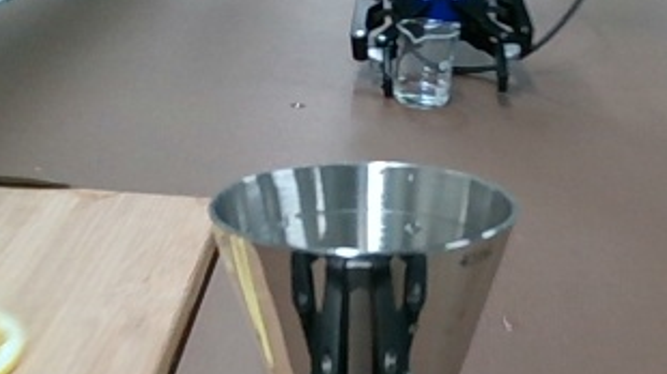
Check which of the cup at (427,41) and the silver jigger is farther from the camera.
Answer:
Probably the cup.
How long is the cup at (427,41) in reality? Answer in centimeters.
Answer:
About 7.2 centimeters.
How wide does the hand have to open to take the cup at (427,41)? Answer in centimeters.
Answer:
Close to 4.6 centimeters.
